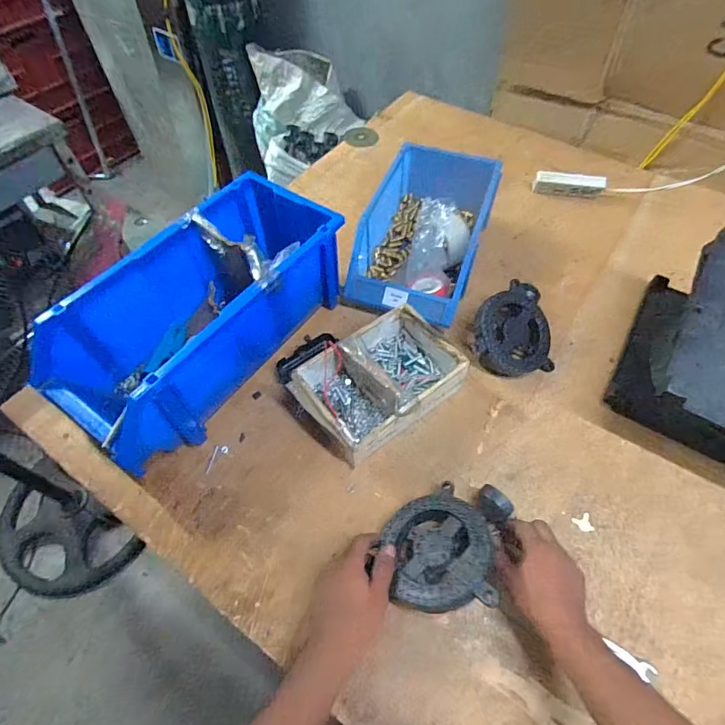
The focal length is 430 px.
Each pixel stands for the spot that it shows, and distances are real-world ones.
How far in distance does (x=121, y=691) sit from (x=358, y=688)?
3.398ft

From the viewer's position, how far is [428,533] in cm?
52.1

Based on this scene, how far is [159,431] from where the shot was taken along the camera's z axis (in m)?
0.551

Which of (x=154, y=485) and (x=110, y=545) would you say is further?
(x=110, y=545)

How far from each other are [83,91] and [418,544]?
2.512m

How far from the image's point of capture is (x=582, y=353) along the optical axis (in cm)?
71.4

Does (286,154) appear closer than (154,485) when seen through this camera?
No

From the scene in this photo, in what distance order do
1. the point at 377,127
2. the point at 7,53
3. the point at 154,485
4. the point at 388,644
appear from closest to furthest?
the point at 388,644, the point at 154,485, the point at 377,127, the point at 7,53

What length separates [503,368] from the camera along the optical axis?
2.153 feet

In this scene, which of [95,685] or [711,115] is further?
[95,685]

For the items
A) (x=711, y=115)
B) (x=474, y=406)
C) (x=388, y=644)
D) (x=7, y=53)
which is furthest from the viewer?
(x=7, y=53)

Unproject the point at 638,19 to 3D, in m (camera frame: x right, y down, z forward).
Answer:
(0.522, -0.648, 0.807)

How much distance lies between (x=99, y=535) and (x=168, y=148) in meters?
1.560

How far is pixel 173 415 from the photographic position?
0.555 meters

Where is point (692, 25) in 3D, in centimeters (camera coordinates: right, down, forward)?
(59.0, -60.2, 76.3)

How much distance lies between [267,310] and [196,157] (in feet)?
4.889

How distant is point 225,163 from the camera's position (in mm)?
1538

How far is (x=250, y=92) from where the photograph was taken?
1370mm

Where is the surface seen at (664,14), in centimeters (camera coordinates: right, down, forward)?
(55.1, -63.4, 77.7)

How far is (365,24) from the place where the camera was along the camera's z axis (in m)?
1.152

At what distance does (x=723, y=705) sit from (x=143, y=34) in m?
2.099

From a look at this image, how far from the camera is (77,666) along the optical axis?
1145 millimetres

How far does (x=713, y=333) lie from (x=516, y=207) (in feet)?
1.579
